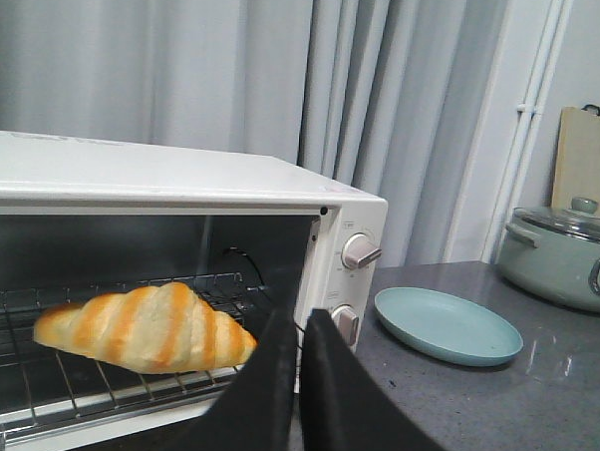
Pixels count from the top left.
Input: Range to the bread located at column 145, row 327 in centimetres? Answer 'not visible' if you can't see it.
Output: 34.2
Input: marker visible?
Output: nope
